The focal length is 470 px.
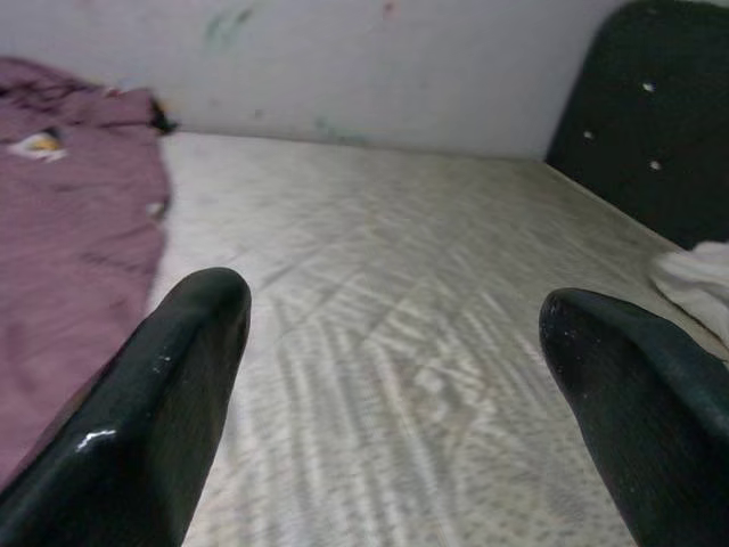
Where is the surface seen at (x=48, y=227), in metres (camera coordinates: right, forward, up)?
(-0.513, 0.736, 0.075)

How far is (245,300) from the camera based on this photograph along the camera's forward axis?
9.9cm

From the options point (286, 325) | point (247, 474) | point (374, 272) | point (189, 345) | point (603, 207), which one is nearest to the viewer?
point (189, 345)

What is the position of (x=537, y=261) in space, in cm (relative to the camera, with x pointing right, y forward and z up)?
(37.1, 101.6, 2.7)

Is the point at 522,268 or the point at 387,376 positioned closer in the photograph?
the point at 387,376

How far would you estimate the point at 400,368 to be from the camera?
2.133 feet

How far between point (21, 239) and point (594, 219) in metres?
1.332

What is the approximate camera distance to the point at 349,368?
632mm

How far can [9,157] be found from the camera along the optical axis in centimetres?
85.7

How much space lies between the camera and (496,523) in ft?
1.590

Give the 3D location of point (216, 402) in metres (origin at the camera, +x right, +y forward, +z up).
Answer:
(-0.028, 0.084, -0.024)

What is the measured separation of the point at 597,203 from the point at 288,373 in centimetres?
121.4

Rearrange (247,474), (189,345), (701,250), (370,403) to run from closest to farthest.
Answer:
1. (189,345)
2. (247,474)
3. (370,403)
4. (701,250)

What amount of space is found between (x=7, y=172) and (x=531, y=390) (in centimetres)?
96.1

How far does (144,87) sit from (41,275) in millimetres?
745

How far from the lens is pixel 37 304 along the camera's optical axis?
0.592 meters

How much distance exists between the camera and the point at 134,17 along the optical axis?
1.105 metres

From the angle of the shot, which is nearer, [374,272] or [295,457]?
[295,457]

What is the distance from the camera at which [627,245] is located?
120.3cm

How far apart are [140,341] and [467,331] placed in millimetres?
715

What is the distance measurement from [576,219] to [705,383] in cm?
135.2

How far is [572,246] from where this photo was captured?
1.124 metres

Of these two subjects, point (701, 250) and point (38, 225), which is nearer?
point (38, 225)
